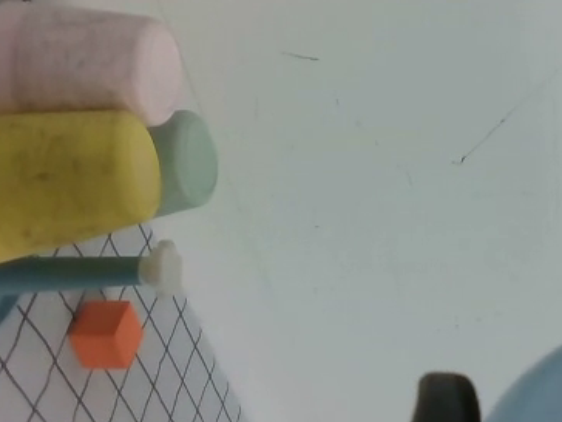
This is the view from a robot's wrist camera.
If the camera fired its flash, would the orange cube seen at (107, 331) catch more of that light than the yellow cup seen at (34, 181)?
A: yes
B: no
B

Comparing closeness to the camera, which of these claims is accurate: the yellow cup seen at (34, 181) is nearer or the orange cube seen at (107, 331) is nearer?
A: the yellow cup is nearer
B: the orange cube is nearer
A

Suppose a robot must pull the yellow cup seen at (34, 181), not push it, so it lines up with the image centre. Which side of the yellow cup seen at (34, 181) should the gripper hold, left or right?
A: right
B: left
A

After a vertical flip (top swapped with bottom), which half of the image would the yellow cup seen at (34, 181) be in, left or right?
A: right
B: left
B

